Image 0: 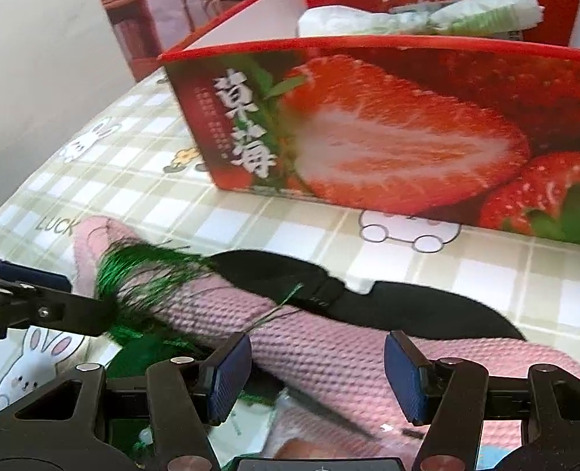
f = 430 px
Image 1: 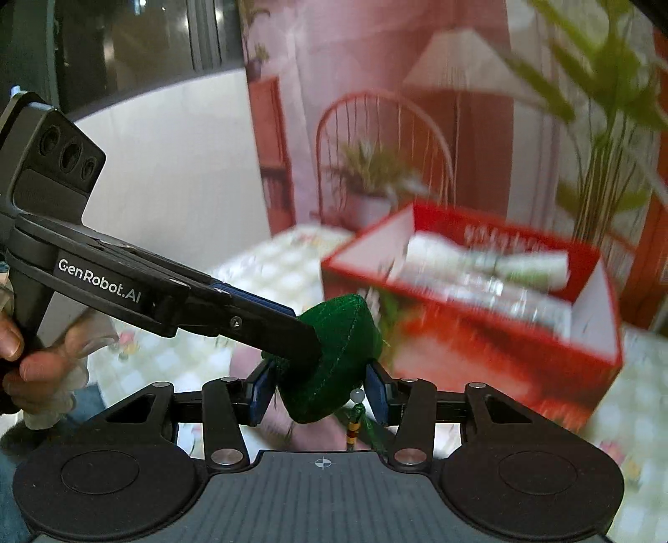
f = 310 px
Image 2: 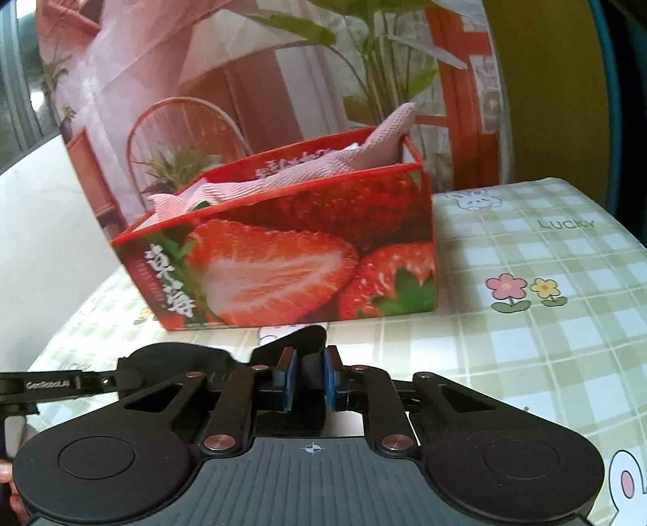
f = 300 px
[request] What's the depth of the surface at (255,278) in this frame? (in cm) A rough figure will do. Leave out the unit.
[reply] 26
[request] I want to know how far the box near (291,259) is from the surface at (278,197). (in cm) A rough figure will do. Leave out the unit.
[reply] 5
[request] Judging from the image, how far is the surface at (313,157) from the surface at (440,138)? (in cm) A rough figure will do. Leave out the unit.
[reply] 26
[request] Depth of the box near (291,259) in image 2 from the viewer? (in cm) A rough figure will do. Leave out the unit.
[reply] 24
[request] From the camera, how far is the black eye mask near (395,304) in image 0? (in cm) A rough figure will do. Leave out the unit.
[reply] 23
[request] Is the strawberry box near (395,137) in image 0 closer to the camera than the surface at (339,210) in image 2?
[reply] No.
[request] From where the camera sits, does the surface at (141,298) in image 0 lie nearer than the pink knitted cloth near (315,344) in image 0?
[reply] No.
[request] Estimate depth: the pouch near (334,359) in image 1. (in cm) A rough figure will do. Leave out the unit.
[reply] 13
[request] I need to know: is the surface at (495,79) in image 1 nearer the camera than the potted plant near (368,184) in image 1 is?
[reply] Yes.
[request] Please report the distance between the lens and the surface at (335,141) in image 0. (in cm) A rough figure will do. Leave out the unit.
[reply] 27
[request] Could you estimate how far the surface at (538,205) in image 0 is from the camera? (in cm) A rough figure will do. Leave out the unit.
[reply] 23
